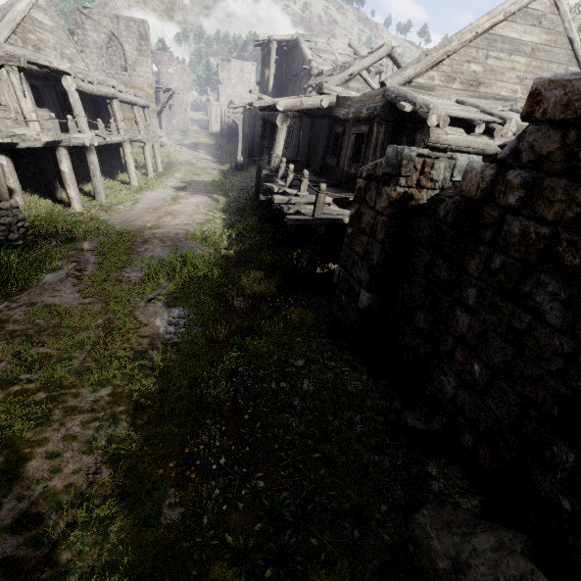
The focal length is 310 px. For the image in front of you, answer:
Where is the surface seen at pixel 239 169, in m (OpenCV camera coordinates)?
(-4.86, -11.59, 29.68)

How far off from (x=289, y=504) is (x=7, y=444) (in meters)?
3.30

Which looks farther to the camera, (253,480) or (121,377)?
(121,377)

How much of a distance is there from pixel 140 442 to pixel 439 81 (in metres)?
11.5

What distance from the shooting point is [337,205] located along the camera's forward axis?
9441 mm

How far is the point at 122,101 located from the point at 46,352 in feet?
63.4

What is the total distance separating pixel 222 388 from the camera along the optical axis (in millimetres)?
4703

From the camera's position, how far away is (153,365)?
4.87 m

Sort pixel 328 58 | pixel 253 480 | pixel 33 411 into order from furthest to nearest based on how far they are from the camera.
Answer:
pixel 328 58 > pixel 33 411 > pixel 253 480

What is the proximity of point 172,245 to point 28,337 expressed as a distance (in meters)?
5.09

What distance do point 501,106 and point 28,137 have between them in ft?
56.3

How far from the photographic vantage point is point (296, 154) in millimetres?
17861

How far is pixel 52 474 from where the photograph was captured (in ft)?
11.1

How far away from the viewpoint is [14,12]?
43.4 feet

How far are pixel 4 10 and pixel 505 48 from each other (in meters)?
21.0

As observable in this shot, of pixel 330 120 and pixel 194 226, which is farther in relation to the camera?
pixel 330 120

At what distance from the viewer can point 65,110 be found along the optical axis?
16.0m

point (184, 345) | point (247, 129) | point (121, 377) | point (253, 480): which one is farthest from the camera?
point (247, 129)

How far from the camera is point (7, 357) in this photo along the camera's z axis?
16.0ft

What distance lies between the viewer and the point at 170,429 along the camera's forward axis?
159 inches

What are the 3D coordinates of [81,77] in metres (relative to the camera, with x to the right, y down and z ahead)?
(-9.54, -9.73, 14.20)

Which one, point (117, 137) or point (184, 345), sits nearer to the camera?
point (184, 345)

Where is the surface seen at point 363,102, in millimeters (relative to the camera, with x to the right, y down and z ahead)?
(2378, -6185, 10177)
